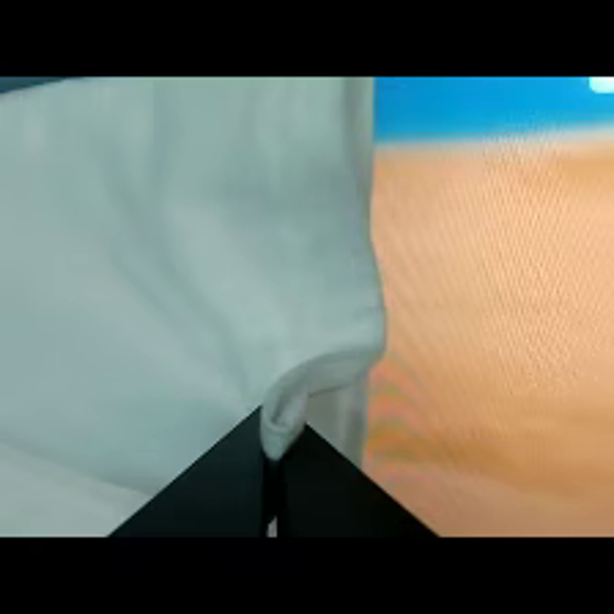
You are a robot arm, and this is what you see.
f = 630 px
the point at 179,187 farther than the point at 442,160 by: 0.034m
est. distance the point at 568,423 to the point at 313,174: 0.104m
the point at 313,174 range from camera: 0.196m
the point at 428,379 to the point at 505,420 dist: 0.025m
